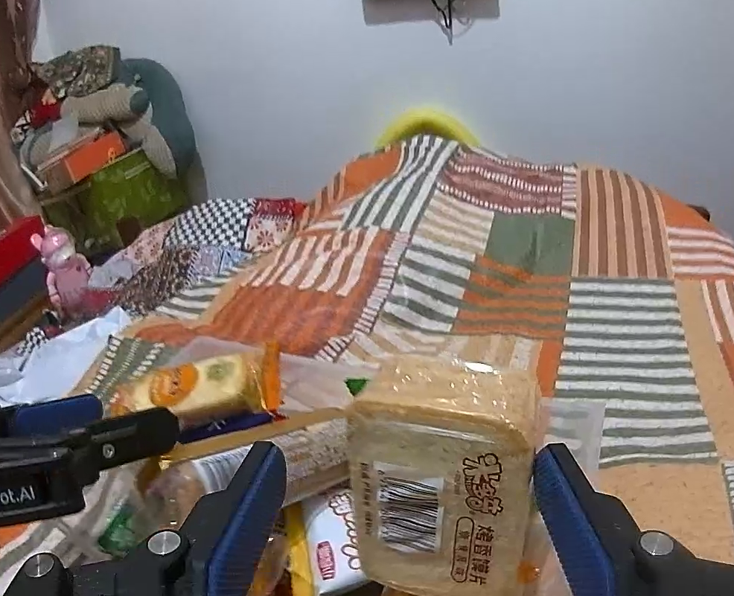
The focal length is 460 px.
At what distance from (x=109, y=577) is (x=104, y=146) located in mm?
1676

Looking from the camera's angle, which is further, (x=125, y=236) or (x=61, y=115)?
(x=61, y=115)

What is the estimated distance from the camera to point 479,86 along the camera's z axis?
1292 millimetres

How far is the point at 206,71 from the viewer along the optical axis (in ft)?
4.88

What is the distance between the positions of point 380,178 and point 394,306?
29.4 centimetres

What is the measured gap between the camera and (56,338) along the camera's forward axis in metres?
0.72

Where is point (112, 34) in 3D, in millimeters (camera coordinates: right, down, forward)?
(-1077, -1113, 1472)

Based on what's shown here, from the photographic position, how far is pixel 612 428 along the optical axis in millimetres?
281

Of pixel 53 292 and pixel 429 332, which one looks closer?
pixel 429 332

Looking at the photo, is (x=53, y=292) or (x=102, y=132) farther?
(x=102, y=132)

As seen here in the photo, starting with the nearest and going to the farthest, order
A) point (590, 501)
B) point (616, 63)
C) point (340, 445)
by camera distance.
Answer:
point (590, 501) → point (340, 445) → point (616, 63)

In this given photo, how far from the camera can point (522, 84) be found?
1247 millimetres

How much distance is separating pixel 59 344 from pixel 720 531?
0.92 m

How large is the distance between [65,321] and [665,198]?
3.937 feet

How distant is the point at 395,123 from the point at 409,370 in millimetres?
1426

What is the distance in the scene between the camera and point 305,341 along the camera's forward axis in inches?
17.44

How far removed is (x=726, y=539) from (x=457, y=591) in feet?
0.52

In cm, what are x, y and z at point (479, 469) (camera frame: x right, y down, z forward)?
(2.9, 4.5, 11.3)

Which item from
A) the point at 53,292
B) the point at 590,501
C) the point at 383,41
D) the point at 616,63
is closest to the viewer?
the point at 590,501

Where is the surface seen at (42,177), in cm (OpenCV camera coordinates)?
(-124.4, -48.6, 139.5)

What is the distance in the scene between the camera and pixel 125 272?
100.7 cm

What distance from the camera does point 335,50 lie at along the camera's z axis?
1348mm

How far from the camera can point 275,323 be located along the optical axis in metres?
0.47
